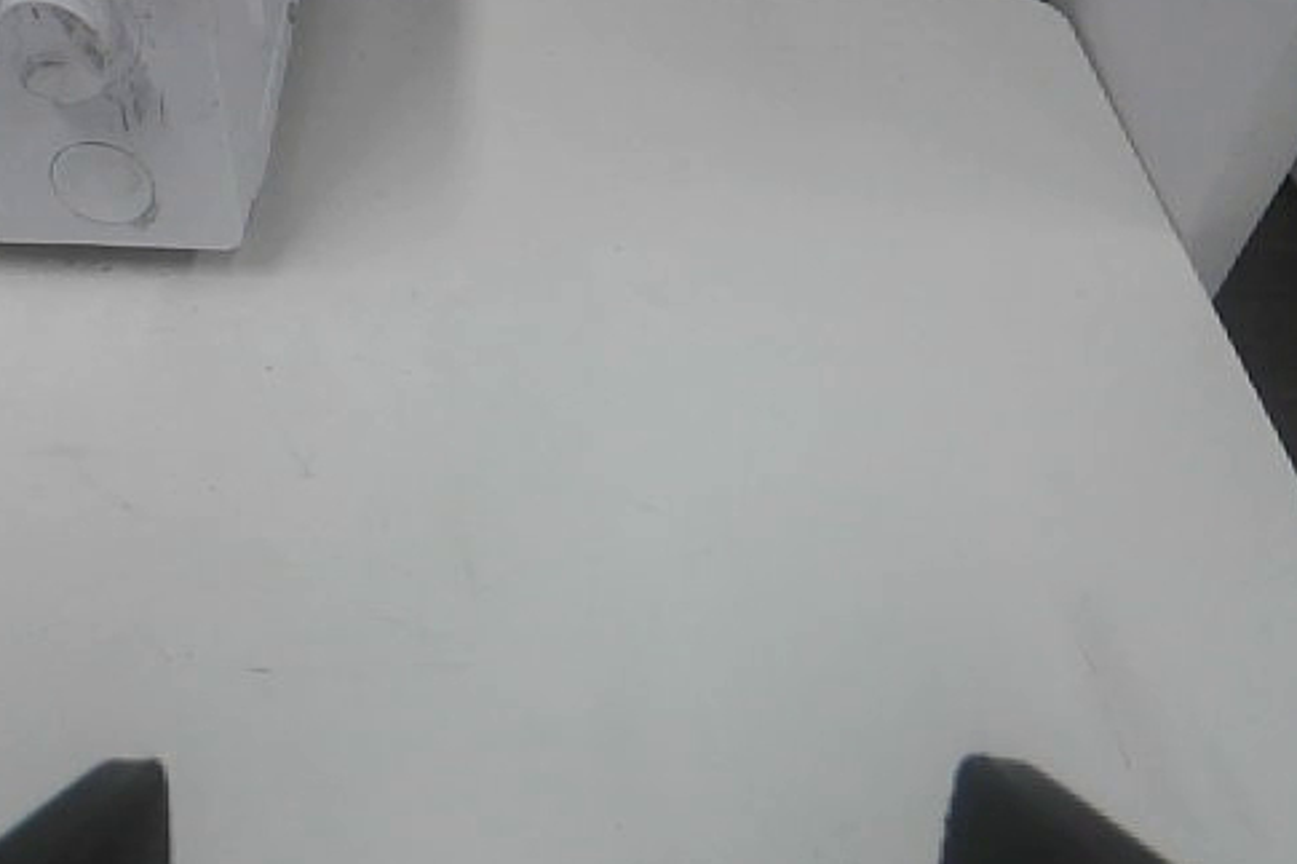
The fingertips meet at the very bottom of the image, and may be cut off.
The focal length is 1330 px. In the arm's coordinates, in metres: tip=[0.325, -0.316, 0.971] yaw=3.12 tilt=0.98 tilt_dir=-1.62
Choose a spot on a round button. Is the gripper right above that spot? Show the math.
Round button: pixel (100, 177)
Spot straight below the gripper: below the picture
Gap right in the picture ≈ -0.149 m
Gap up in the picture ≈ 0.330 m
Picture right, in the arm's axes = (cos(yaw), sin(yaw)) = (cos(3.12), sin(3.12)) = (-1.000, 0.022)
Picture up, in the arm's axes = (-sin(yaw), cos(yaw)) = (-0.022, -1.000)
Move = gap right × picture right + gap up × picture up = -0.149 × (-1.000, 0.022) + 0.330 × (-0.022, -1.000) = (0.142, -0.333) m
Target = tip + move = (0.325, -0.316) + (0.142, -0.333) = (0.467, -0.649) m
Length of the move = √(0.142² + (-0.333)²) = 0.362 m
Lined up (within 0.02 m)? 0.362 ≥ 0.02, so no
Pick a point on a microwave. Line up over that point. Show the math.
Microwave: pixel (1, 76)
Spot straight below the gripper: below the picture
Gap right in the picture ≈ -0.173 m
Gap up in the picture ≈ 0.333 m
Picture right, in the arm's axes = (cos(yaw), sin(yaw)) = (cos(3.12), sin(3.12)) = (-1.000, 0.022)
Picture up, in the arm's axes = (-sin(yaw), cos(yaw)) = (-0.022, -1.000)
Move = gap right × picture right + gap up × picture up = -0.173 × (-1.000, 0.022) + 0.333 × (-0.022, -1.000) = (0.166, -0.337) m
Target = tip + move = (0.325, -0.316) + (0.166, -0.337) = (0.491, -0.653) m
Length of the move = √(0.166² + (-0.337)²) = 0.376 m
Already lined up (within 0.02 m)? 0.376 ≥ 0.02, so no
